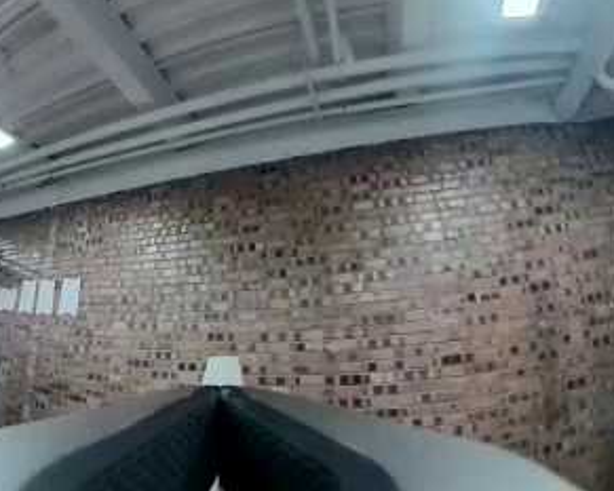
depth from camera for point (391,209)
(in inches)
74.2 inches
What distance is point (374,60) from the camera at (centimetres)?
158.8 centimetres
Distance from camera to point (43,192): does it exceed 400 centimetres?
no
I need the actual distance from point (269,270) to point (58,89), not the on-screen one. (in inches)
79.4 inches
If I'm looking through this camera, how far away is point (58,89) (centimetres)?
167.9 centimetres
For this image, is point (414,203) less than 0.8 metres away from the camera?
no
